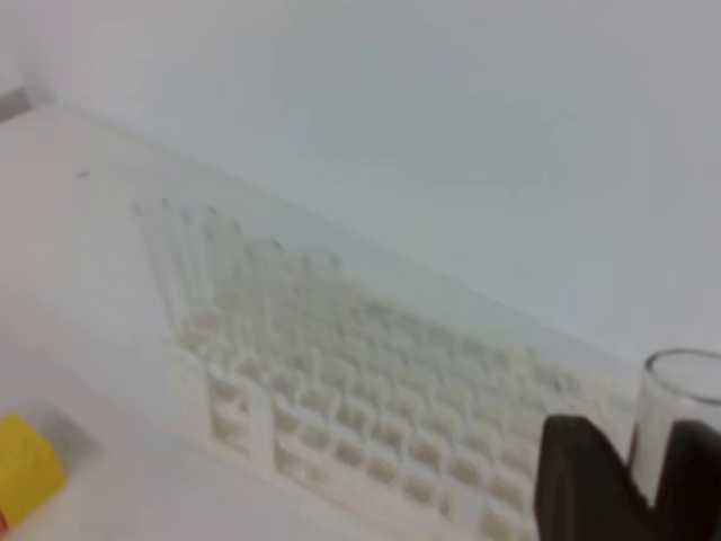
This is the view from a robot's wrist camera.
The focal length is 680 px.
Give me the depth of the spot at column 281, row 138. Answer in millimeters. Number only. 561
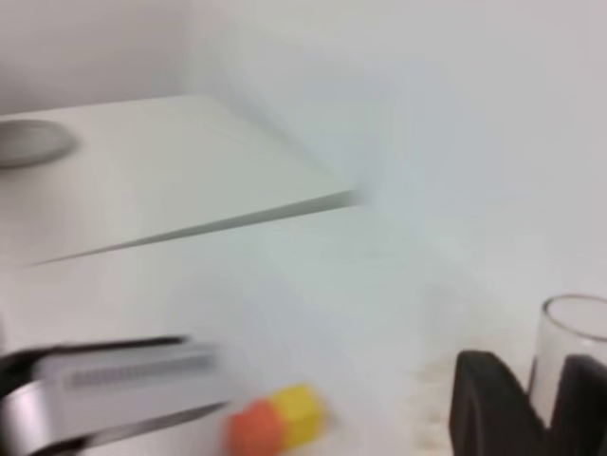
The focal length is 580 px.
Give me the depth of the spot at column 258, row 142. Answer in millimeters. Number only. 1073
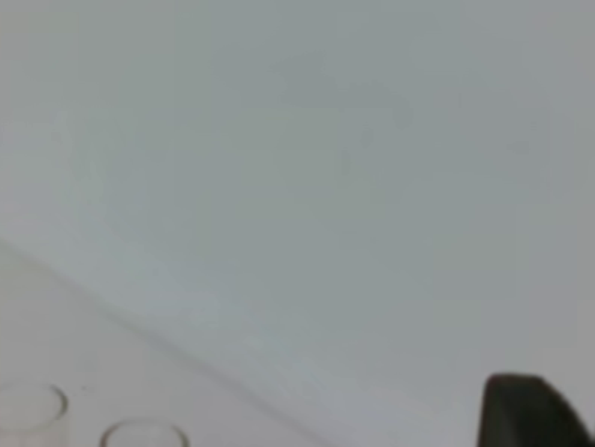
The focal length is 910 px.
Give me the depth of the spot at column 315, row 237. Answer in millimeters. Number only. 395
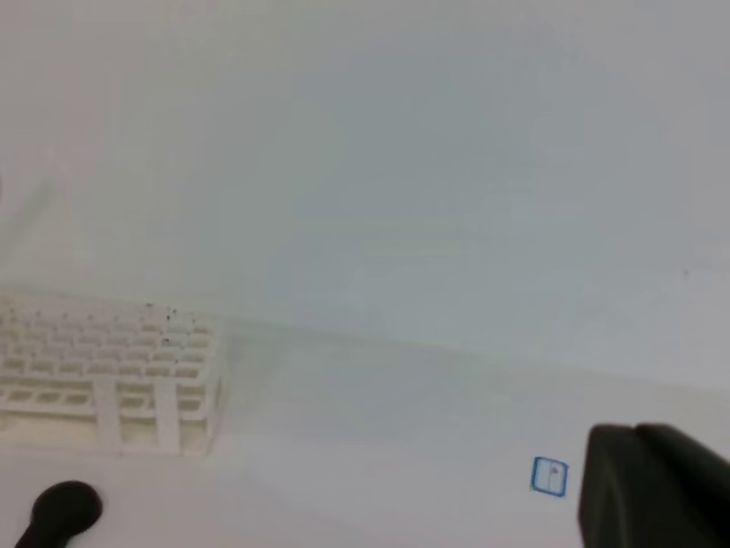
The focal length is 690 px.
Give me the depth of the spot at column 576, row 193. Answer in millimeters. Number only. 593
